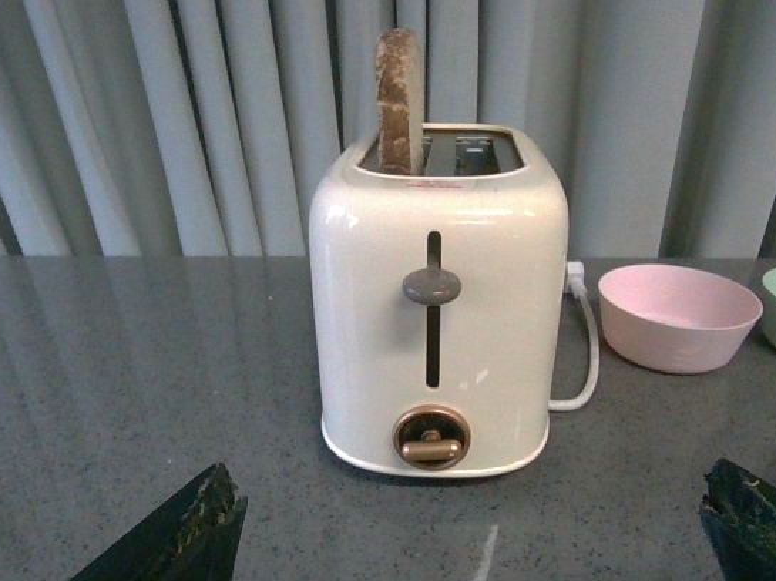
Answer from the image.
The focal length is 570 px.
Find the true width of the toaster. I need it in inches. A rough figure will do. Don't use digits.
five inches

Could you work out the distance between the pink bowl at (652, 305) and the toaster at (440, 262), in inches? A rough figure will do. Don't use digits.
twelve inches

